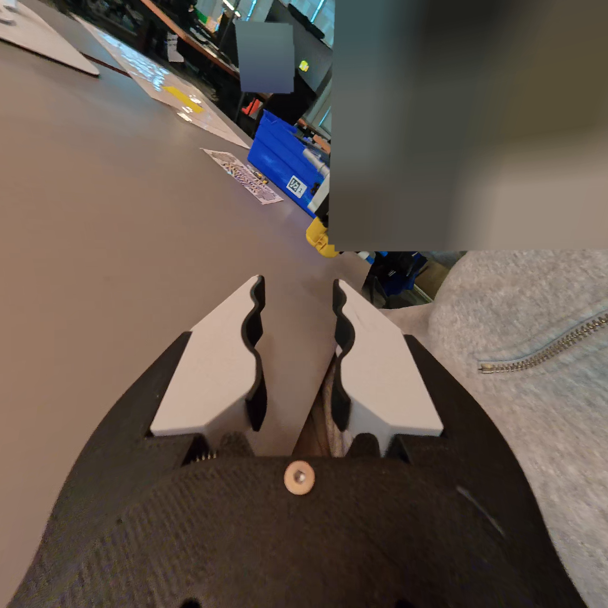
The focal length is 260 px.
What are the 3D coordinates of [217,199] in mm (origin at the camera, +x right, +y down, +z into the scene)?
(-121, -148, 359)

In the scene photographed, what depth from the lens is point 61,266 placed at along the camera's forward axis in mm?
160

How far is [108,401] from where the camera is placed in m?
0.13

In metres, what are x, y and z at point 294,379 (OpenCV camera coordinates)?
(-0.008, 0.065, 0.218)

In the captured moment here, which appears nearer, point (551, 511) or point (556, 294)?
point (551, 511)

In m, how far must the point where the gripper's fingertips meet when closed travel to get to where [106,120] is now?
0.36

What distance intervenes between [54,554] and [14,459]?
91 millimetres

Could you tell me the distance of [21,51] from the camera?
0.30 meters

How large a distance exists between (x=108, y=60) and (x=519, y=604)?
2.460 feet

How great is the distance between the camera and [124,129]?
329 mm

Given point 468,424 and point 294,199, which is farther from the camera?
point 294,199

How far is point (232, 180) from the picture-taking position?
0.44 metres

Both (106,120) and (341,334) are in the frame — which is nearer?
(341,334)

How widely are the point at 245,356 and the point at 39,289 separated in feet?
0.48

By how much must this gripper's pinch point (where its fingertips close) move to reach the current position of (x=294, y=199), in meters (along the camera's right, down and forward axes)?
(-0.022, -0.228, 0.437)

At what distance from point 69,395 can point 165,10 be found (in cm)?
276.4

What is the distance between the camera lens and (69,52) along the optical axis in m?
0.38

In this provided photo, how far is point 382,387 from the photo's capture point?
2.88 inches

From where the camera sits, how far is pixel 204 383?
0.07m

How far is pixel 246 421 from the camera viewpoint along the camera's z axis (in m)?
0.07

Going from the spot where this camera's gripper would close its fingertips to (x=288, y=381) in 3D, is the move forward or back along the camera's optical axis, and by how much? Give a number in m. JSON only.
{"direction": "forward", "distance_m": 0.060}

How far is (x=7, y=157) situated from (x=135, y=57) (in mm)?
609

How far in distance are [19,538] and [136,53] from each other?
2.983 ft

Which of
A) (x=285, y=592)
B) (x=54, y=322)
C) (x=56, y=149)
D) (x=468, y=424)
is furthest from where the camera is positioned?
(x=56, y=149)

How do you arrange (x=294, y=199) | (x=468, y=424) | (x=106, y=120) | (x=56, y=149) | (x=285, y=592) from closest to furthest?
(x=285, y=592)
(x=468, y=424)
(x=56, y=149)
(x=106, y=120)
(x=294, y=199)

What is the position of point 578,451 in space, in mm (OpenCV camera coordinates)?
(111, 59, 103)

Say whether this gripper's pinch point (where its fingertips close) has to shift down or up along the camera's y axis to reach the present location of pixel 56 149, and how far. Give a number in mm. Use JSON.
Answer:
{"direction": "up", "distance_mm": 124}
